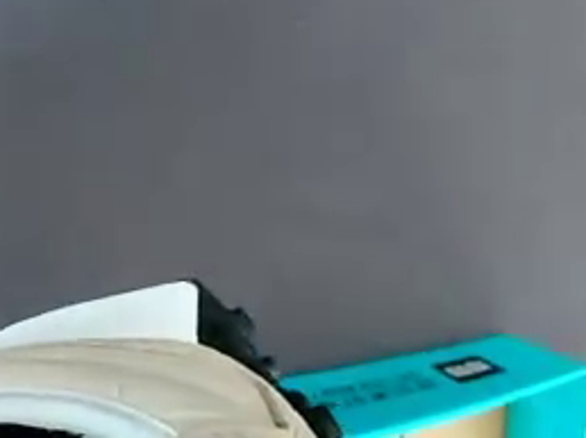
the surface at column 571, row 96 distance to camera: 53.2 cm
the surface at column 516, row 386 range from camera: 36.1 cm
depth reading for the surface at column 291, row 332: 44.6 cm
the surface at column 166, row 14 z-depth: 41.0 cm
distance the surface at column 291, row 332 to the surface at column 516, row 386: 21.3 cm
depth of the surface at column 237, row 17: 42.6 cm
the surface at column 525, row 352 range from camera: 43.3 cm
depth of the surface at column 344, row 293: 45.9 cm
